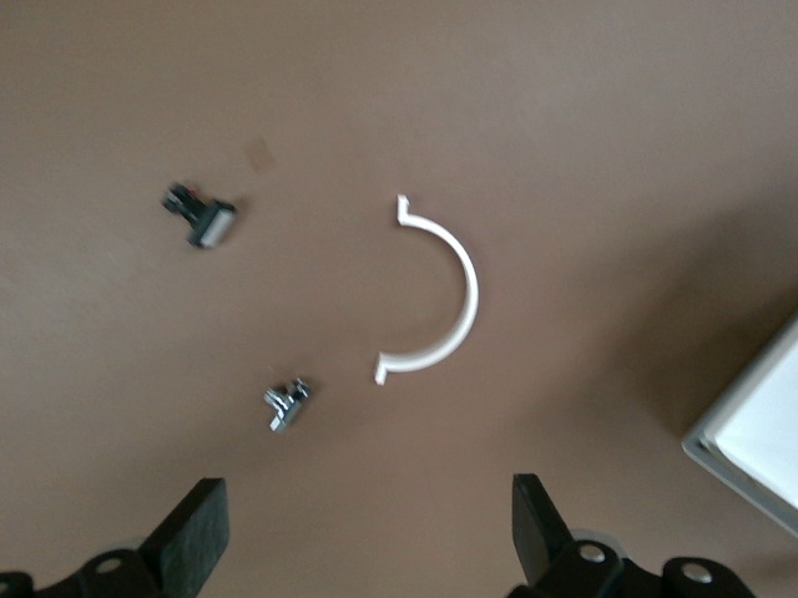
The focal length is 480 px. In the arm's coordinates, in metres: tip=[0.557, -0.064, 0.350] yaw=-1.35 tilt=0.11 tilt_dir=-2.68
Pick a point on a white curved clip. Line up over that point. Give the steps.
White curved clip: pixel (392, 361)
Spot straight below the gripper: (383, 297)
Offset right in the image ≈ 0.007 m
Offset up in the image ≈ -0.067 m
Image right, in the arm's axes = (cos(yaw), sin(yaw)) = (cos(-1.35), sin(-1.35)) = (0.219, -0.976)
Image up, in the arm's axes = (-sin(yaw), cos(yaw)) = (0.976, 0.219)
Move = offset right × image right + offset up × image up = 0.007 × (0.219, -0.976) + (-0.067) × (0.976, 0.219) = (-0.064, -0.022) m
Target = tip + move = (0.557, -0.064) + (-0.064, -0.022) = (0.493, -0.086) m
Length of the move = √((-0.064)² + (-0.022)²) = 0.068 m
Already lined up (within 0.02 m)? 0.068 ≥ 0.02, so no
